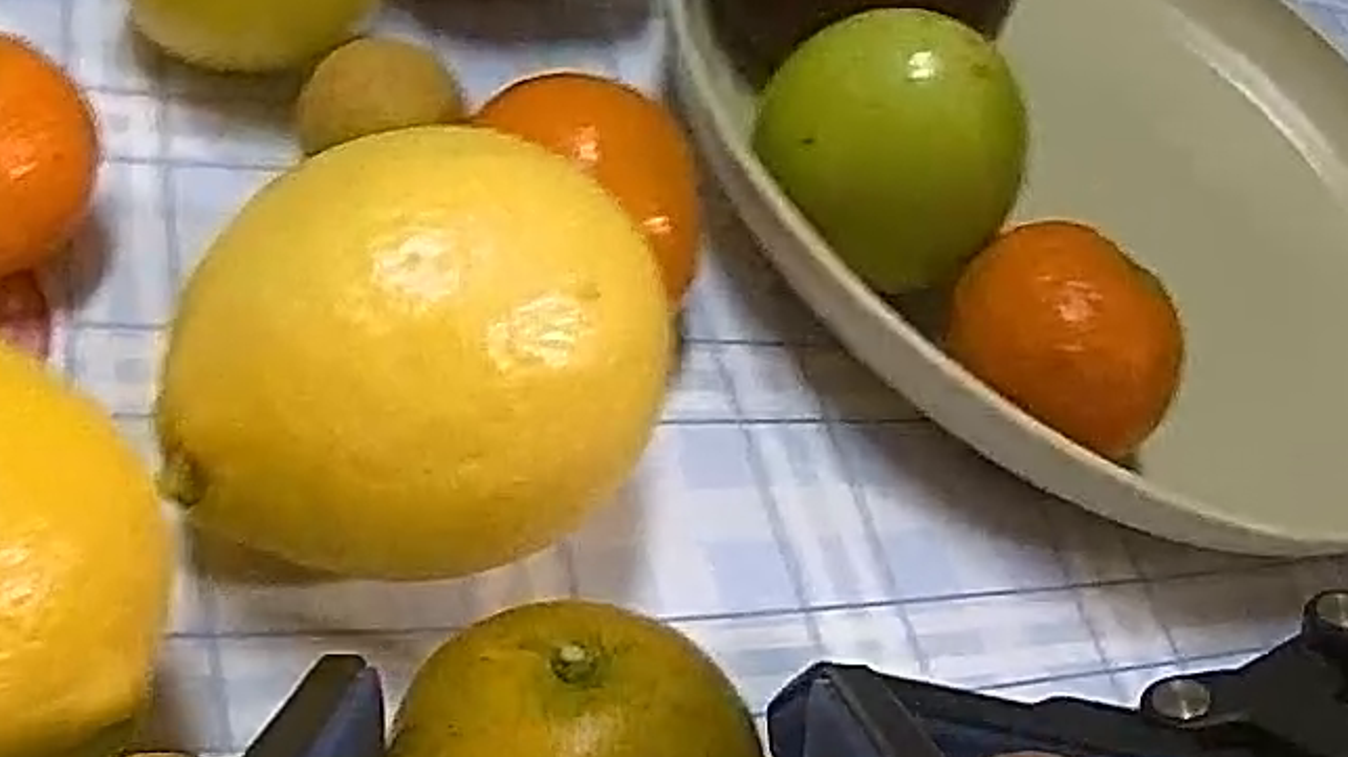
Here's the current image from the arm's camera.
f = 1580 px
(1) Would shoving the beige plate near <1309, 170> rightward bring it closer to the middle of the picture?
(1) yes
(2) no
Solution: 2
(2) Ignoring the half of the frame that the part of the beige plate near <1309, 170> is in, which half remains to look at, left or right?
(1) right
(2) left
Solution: 2
